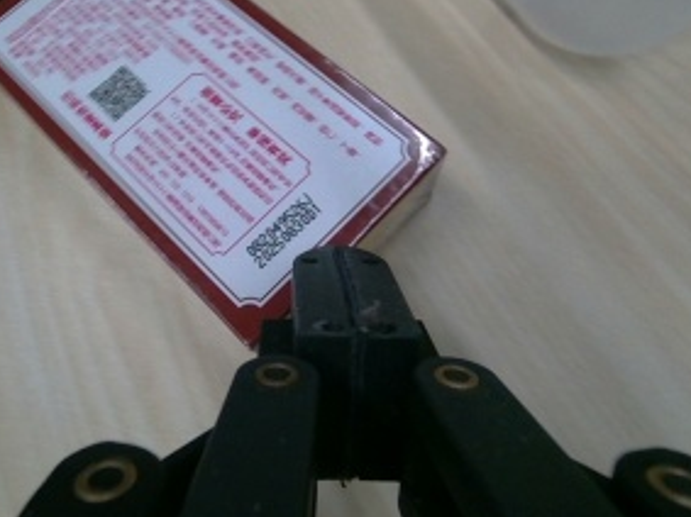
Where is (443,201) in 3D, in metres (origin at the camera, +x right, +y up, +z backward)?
(0.024, 0.014, -0.136)

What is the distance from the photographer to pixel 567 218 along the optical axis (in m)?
0.135

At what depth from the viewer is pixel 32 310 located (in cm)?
12.8

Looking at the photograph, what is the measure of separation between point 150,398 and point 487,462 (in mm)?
90

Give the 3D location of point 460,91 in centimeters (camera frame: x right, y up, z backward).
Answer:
(3.0, 4.5, -14.5)

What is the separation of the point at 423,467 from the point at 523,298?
0.068 m

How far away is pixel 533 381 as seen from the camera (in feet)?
0.405

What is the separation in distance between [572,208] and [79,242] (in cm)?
12.5

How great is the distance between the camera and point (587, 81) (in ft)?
0.480

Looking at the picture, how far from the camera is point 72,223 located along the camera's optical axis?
5.30 inches

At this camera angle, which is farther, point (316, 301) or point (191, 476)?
point (316, 301)

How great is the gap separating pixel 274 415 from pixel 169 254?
6.9cm

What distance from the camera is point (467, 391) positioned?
0.225ft

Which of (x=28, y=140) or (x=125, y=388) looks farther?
(x=28, y=140)

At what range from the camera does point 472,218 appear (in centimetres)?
13.5

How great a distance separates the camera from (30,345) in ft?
0.410

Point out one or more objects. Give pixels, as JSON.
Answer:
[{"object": "box", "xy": [194, 128]}]

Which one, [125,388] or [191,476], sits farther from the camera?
[125,388]
